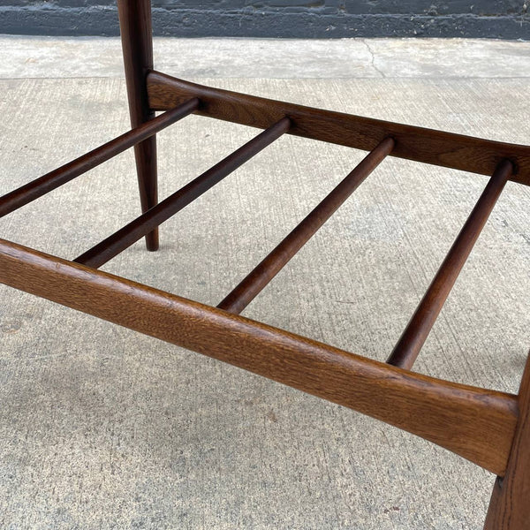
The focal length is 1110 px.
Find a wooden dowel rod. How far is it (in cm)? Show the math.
Position in the image: (180, 199)
Edge pixels: (83, 264), (290, 121)
Size in the image = √((290 - 83)² + (264 - 121)²) = 252 px
Physical size ≈ 28.0 cm
Depth = focal length · physical size / size in the image = 1110 · 28.0 / 252 = 123.3 cm
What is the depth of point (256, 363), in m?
1.00
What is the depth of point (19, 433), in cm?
130.6
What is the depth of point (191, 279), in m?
1.60
